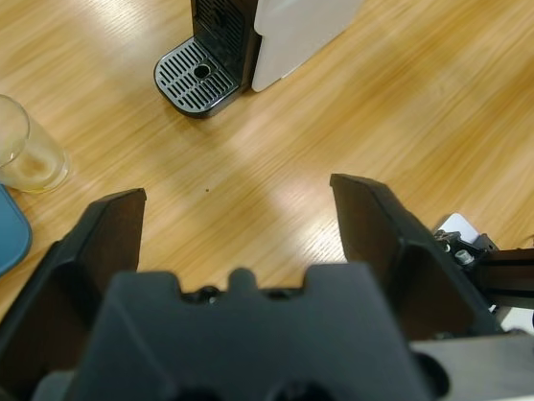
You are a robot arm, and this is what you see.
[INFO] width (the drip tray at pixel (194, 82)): 8.7 centimeters.
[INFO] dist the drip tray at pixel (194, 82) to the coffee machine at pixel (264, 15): 11.8 centimeters.
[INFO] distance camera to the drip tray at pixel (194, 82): 32.9 centimeters.
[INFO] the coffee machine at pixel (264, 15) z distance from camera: 23.6 centimeters.
